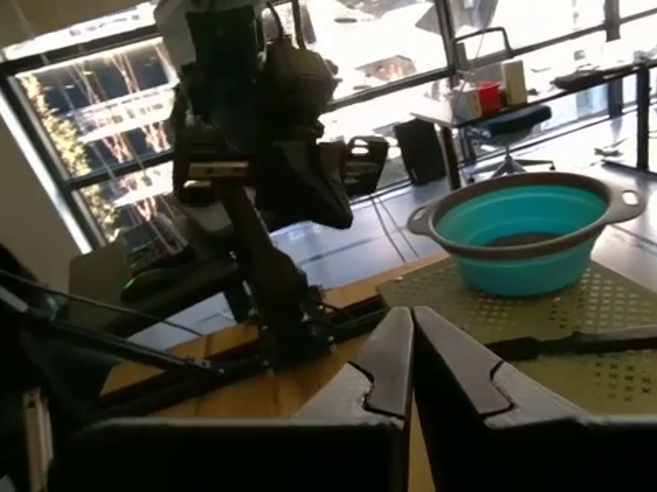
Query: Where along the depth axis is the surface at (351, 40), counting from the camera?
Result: The camera is separated from the surface at (351, 40) by 139.6 inches.
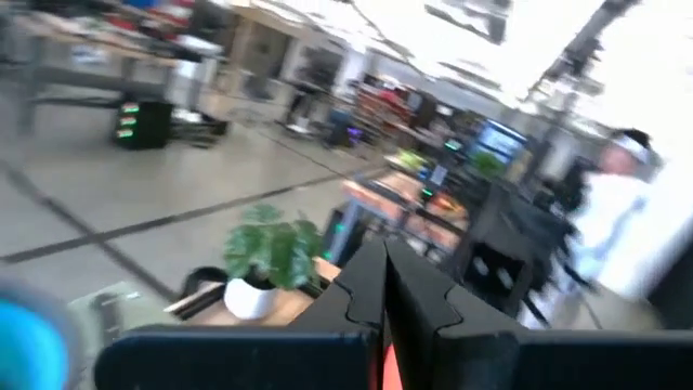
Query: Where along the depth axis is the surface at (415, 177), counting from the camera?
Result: The camera is separated from the surface at (415, 177) by 94.6 inches.
